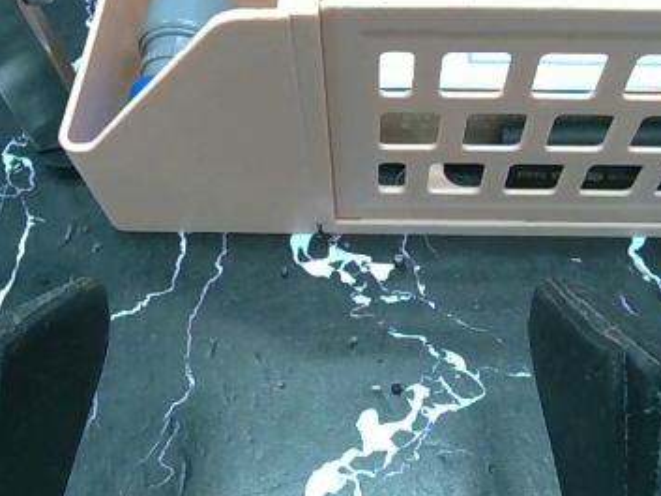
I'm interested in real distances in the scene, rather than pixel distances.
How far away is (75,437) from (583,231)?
14.7cm

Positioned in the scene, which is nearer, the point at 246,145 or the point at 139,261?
the point at 246,145

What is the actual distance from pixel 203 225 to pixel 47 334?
0.099 metres

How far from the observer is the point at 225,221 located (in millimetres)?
214

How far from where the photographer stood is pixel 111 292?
0.702 ft

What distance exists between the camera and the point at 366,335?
204 millimetres

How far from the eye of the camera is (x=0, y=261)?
220mm

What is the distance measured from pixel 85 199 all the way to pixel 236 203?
55mm

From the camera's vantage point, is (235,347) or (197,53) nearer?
(197,53)

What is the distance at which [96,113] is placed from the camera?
202 mm

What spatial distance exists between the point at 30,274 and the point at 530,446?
0.485 ft

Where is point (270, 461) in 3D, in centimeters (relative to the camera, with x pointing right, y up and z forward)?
(-1.5, -5.4, 19.0)

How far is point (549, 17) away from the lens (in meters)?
0.140

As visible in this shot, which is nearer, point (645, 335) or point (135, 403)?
point (645, 335)

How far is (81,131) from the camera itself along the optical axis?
0.194 metres

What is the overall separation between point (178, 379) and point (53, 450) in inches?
3.07

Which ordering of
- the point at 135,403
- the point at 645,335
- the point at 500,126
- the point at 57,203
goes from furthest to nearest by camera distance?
the point at 57,203, the point at 135,403, the point at 500,126, the point at 645,335

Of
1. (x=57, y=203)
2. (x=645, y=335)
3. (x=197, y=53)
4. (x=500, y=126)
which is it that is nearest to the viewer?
(x=645, y=335)

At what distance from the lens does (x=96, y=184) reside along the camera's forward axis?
199 millimetres

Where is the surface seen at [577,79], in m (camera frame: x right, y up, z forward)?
(0.057, 0.039, 0.165)

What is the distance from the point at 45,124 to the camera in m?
0.221

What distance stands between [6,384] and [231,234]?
118 mm

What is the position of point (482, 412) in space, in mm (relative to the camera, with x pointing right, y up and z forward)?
(40, -43, 192)
